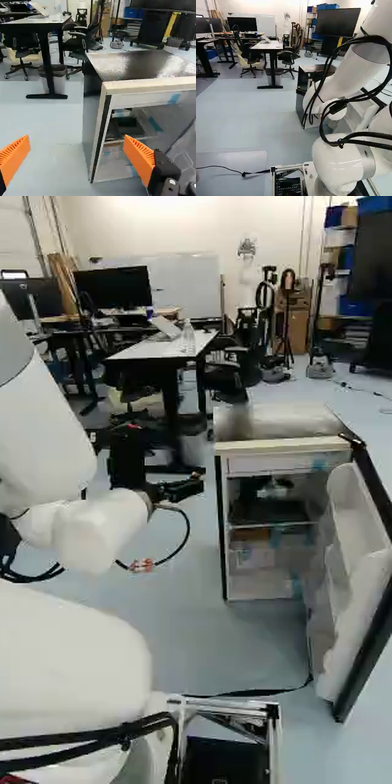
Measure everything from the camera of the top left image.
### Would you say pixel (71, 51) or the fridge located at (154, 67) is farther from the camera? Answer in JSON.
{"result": "pixel (71, 51)"}

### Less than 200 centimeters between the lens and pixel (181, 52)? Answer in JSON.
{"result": false}

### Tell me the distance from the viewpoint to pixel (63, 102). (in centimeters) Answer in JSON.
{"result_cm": 154.2}

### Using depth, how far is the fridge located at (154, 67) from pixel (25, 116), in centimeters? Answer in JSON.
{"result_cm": 131.0}

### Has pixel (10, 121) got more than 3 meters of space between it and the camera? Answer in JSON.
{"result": false}

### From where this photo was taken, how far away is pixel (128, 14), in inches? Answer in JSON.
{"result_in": 162.4}

